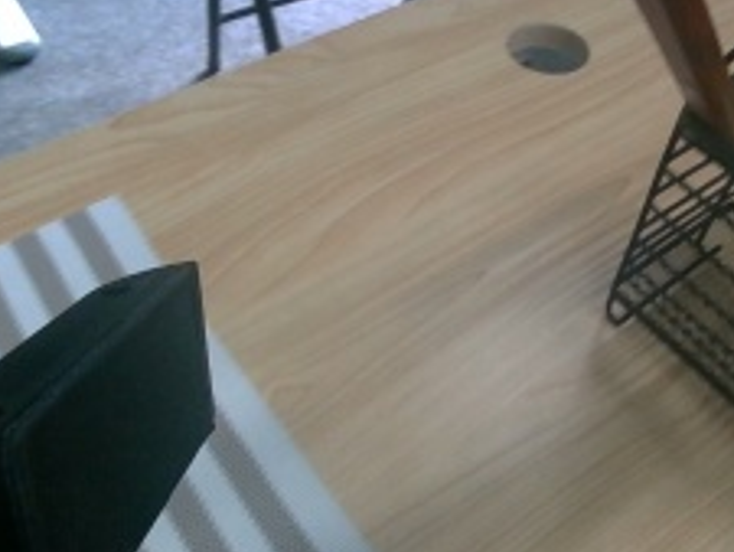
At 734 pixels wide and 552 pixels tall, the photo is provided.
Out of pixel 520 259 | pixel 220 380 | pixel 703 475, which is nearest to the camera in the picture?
pixel 703 475

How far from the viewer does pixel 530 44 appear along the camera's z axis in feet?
1.35

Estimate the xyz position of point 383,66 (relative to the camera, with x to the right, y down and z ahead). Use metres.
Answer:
(0.011, -0.119, 0.402)

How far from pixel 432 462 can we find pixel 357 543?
40 mm

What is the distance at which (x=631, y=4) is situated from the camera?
1.424 feet

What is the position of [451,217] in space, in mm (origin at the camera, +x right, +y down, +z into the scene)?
(42, -28, 335)

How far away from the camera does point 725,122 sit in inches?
7.26

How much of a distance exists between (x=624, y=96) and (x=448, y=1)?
0.427ft

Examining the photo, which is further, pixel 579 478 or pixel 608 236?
pixel 608 236

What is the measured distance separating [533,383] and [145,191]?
0.668ft

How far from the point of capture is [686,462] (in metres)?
0.26

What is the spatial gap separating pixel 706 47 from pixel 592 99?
236mm

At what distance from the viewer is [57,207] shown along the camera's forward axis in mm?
348

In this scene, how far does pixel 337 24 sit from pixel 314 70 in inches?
41.31

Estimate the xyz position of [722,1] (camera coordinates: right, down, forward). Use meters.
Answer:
(0.234, -0.181, 0.436)

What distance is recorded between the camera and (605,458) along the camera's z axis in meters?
0.26

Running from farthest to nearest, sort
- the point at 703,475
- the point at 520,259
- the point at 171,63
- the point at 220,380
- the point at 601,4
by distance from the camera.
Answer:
the point at 171,63
the point at 601,4
the point at 520,259
the point at 220,380
the point at 703,475

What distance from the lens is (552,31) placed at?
41.9 cm

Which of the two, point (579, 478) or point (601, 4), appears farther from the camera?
point (601, 4)

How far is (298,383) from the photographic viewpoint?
287mm

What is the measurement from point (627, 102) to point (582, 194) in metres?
0.08

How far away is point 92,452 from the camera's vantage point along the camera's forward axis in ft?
0.24

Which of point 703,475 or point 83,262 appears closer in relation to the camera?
point 703,475
